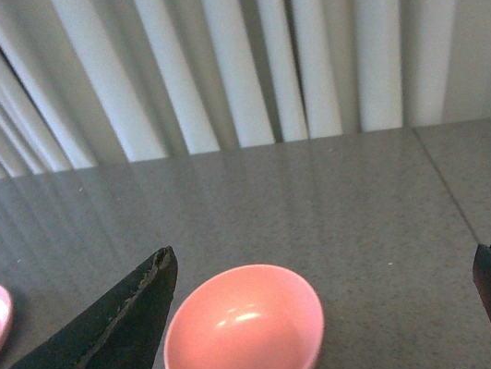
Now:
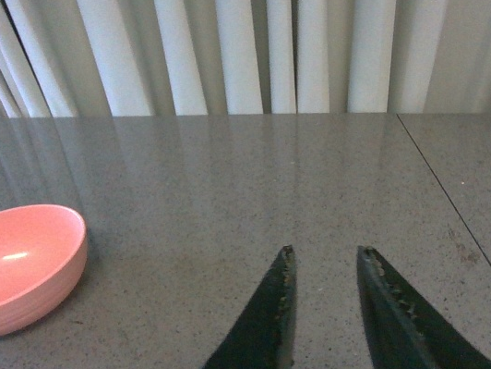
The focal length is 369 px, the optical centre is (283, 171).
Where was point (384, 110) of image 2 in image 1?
[399, 125]
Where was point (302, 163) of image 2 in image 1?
[316, 201]
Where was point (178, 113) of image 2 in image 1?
[191, 152]
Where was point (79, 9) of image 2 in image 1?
[83, 66]
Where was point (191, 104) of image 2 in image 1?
[203, 141]
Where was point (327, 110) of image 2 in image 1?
[339, 132]
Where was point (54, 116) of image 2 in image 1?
[76, 168]
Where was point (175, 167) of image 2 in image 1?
[191, 220]
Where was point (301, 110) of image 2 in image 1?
[313, 135]
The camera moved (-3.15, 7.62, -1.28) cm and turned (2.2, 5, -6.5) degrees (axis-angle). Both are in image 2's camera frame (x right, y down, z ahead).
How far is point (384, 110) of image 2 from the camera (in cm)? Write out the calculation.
Same point in image 1: (399, 125)
Lens distortion: small
Corrected for the turn = (399, 125) rotated by (-2.2, -5, 6.5) degrees = (368, 151)
Parallax in y = 151 - 110 = 41 px
Pixels from centre = 151 - 171 = -20 px
Depth = (focal length * move down - pixels from centre * move ahead) / parallax = (369 * 7.62 - (-20) * (-1.28)) / 41 = (2811.78 - 25.6) / 41 = 2786.18 / 41 = 68.0 cm
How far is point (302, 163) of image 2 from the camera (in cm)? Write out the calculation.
Same point in image 1: (316, 201)
Lens distortion: small
Corrected for the turn = (316, 201) rotated by (-2.2, -5, 6.5) degrees = (279, 217)
Parallax in y = 217 - 163 = 54 px
Pixels from centre = 217 - 171 = 46 px
Depth = (focal length * move down - pixels from centre * move ahead) / parallax = (369 * 7.62 - 46 * (-1.28)) / 54 = (2811.78 - (-58.88)) / 54 = 2870.66 / 54 = 53.2 cm
